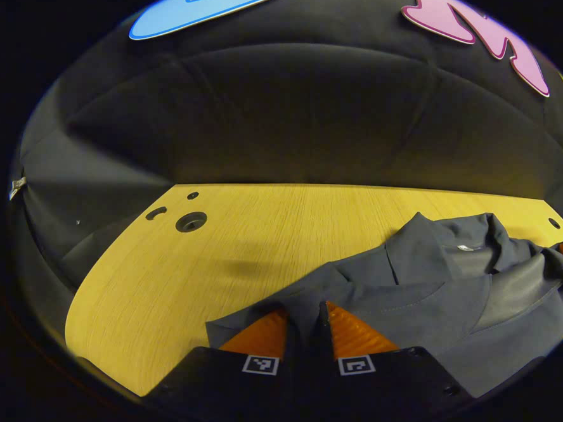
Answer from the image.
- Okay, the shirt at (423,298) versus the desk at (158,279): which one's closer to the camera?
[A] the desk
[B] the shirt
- [B] the shirt
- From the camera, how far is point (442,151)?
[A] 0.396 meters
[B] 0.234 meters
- [B] 0.234 meters
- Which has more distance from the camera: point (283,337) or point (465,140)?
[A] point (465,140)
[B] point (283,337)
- [A] point (465,140)
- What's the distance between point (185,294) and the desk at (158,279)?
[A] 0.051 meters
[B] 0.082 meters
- [A] 0.051 meters
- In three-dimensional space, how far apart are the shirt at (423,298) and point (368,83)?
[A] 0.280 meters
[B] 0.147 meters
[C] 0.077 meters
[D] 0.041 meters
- [A] 0.280 meters
